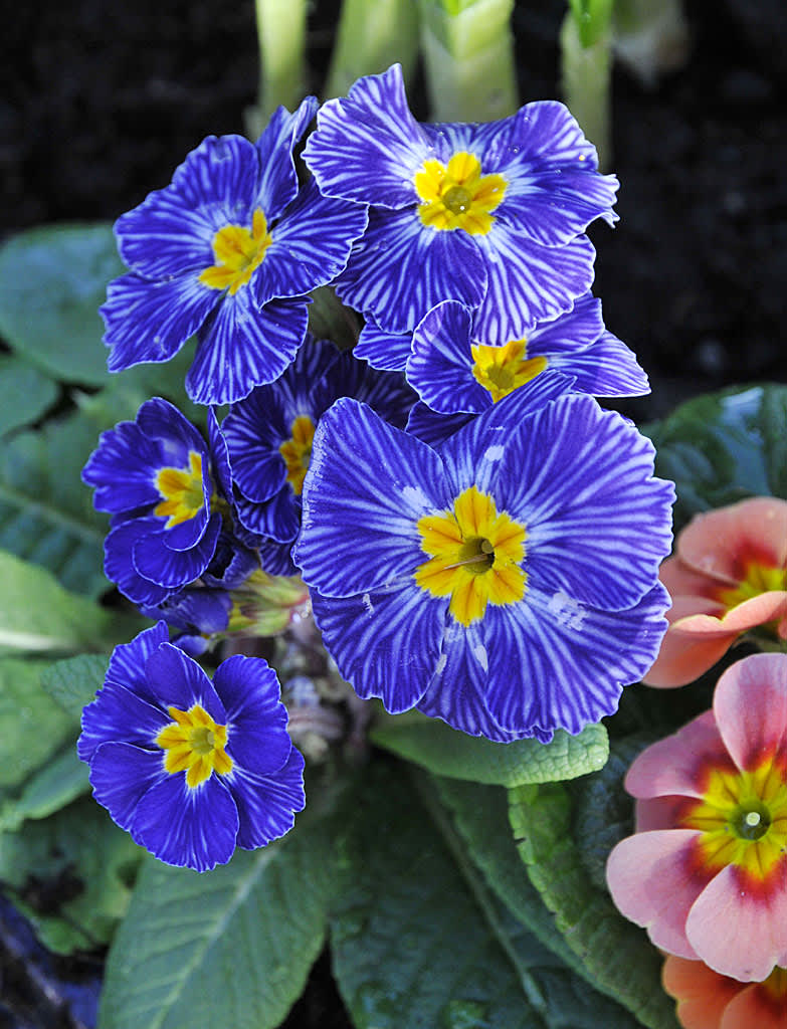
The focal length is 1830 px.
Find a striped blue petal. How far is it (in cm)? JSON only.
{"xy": [588, 503], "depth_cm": 18.7}
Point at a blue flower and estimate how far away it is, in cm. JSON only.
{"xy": [488, 560], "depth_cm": 20.0}
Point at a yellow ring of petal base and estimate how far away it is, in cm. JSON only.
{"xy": [472, 556], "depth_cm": 19.9}
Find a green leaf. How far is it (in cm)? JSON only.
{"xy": [489, 755], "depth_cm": 21.5}
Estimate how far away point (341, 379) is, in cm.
21.5
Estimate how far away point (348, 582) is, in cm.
19.3
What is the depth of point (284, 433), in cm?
21.6
